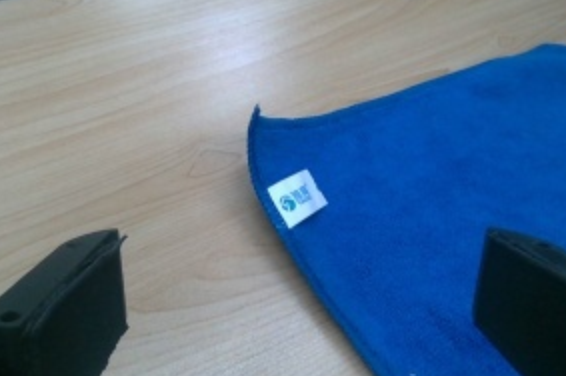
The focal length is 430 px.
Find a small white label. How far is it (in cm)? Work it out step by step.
Position in the image: (297, 199)
Edge pixels: (286, 179), (307, 215)
Size in pixels = sqrt((307 - 286)^2 + (215 - 179)^2) = 42 px
True size: about 2.0 cm
Distance from the camera = focal length * true size / size in pixels = 430 * 2.0 / 42 = 20.5 cm
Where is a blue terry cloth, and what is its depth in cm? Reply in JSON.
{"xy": [525, 147], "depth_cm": 26.0}
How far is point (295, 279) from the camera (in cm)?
19.2
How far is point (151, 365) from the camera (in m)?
0.16
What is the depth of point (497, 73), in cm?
29.6
